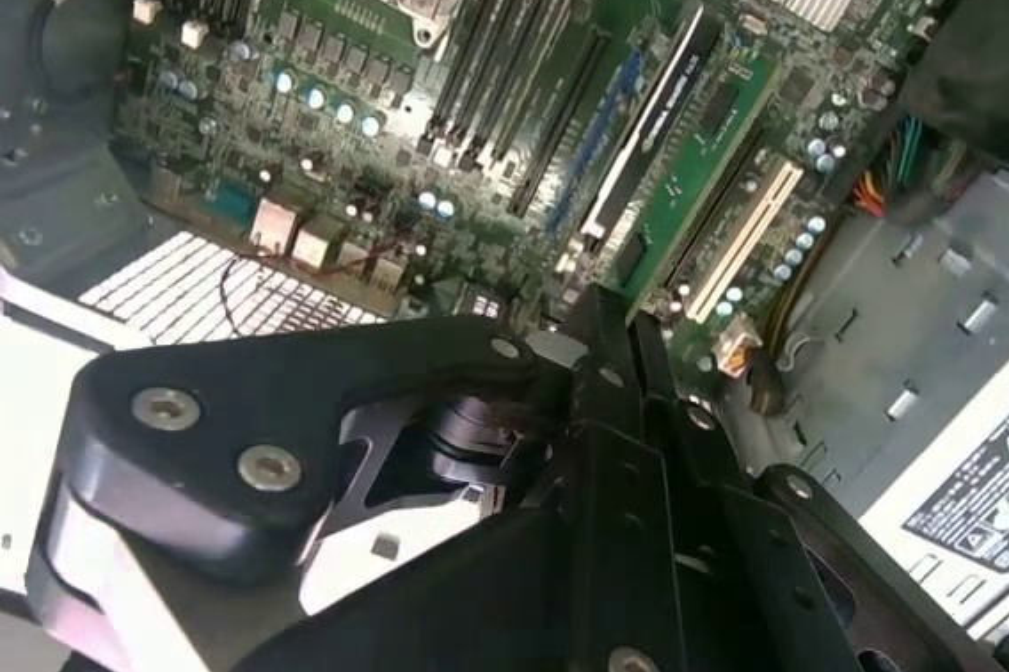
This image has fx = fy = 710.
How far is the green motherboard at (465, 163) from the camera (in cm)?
32.9
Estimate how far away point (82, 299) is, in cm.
24.7
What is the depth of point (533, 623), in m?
0.075
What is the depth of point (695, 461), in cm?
11.5
